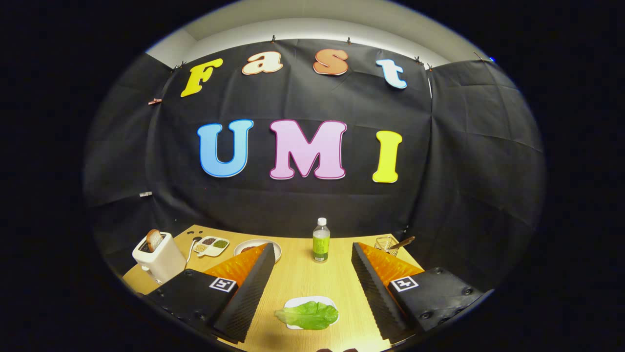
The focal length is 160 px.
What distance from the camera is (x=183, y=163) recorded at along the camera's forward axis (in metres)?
0.702

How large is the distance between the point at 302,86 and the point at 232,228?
0.953 meters

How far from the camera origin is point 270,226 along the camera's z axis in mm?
789

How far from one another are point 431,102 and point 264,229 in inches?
52.13

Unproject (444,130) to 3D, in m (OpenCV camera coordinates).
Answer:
(0.731, -0.340, 0.651)

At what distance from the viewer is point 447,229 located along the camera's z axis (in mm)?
645

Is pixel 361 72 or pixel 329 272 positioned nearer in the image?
pixel 329 272

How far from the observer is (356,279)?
1.439 feet

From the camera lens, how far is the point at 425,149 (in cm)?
75.4

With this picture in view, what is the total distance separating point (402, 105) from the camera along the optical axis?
69.7 centimetres

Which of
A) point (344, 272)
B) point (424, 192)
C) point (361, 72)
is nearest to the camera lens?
point (344, 272)

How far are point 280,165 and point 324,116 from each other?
33.8cm

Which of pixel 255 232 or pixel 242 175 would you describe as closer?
pixel 242 175

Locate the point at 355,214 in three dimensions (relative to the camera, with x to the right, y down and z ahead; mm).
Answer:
(204, 190, 800)

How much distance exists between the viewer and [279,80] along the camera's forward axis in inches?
25.59

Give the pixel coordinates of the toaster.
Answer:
[159, 256]

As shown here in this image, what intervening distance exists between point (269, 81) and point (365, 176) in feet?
2.490

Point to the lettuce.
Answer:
(308, 315)

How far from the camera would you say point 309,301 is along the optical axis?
32.6cm
